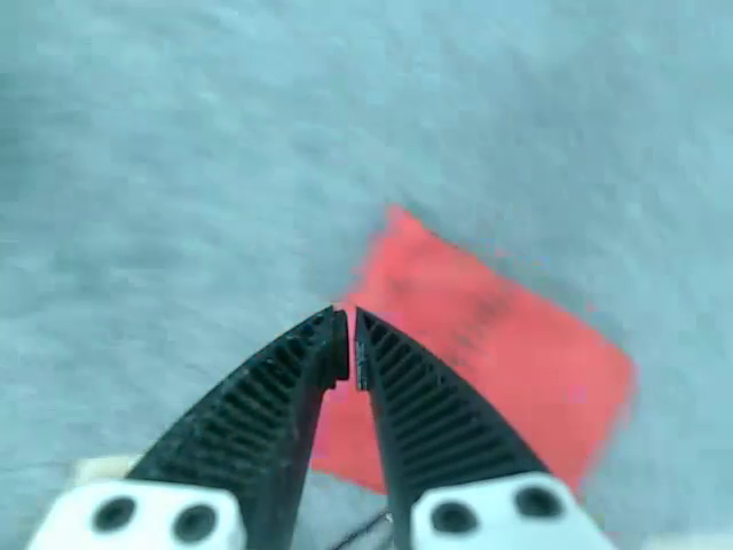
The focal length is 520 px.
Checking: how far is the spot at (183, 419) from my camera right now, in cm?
9.6 centimeters
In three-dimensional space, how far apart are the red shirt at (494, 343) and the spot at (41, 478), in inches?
10.4 inches
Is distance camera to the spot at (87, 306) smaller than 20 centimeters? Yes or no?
no
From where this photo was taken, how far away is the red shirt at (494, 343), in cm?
31.2 centimeters
